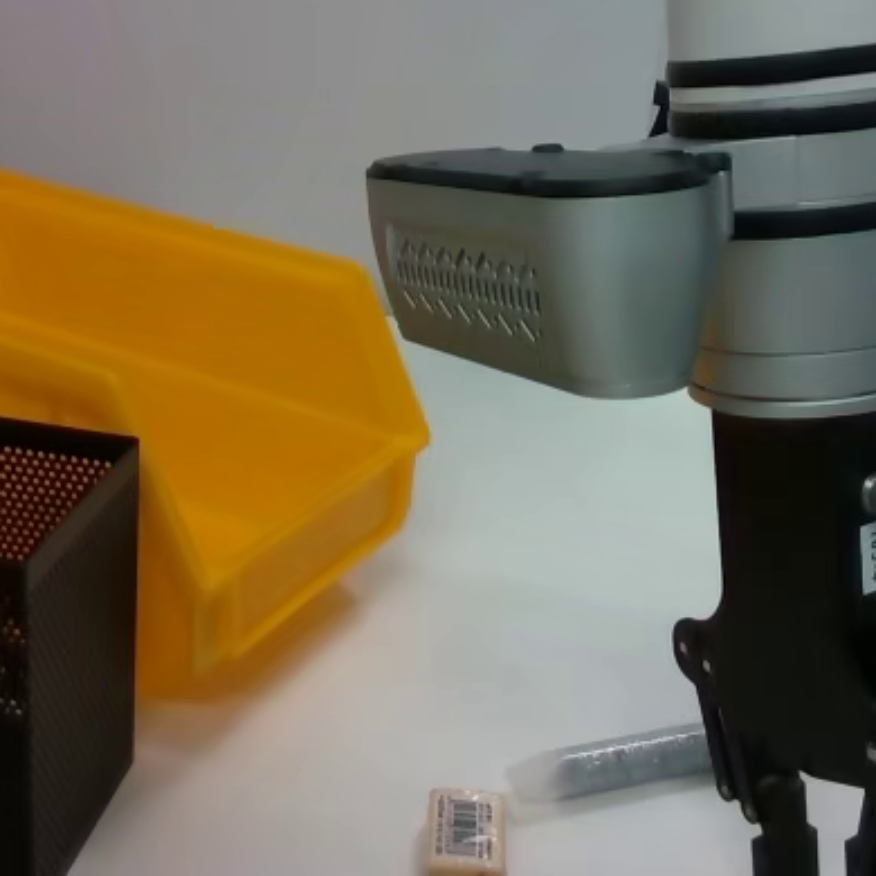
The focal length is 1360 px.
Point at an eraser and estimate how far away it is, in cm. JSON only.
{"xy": [468, 820], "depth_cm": 38.9}
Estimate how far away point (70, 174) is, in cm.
81.6
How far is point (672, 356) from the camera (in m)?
0.26
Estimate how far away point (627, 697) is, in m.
0.47
